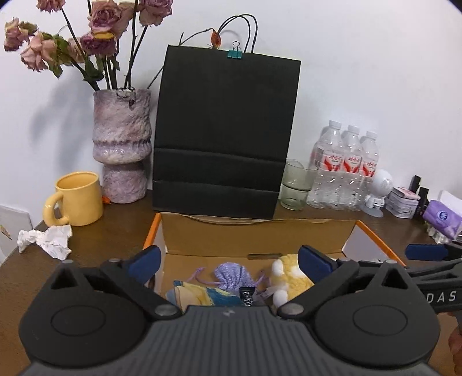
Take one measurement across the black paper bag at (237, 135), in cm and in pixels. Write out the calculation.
Physical size ≈ 25.1 cm
Edge pixels: (155, 125), (289, 142)
Size in the image = √((289 − 155)² + (142 − 125)²) = 135 px
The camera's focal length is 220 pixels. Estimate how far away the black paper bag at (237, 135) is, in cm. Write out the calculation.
Depth = focal length × physical size ÷ size in the image = 220 × 25.1 ÷ 135 = 40.9 cm
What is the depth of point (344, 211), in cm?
54.0
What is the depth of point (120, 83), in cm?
42.5
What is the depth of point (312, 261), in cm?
11.8
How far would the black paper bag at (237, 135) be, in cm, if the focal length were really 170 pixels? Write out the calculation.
Depth = focal length × physical size ÷ size in the image = 170 × 25.1 ÷ 135 = 31.6 cm
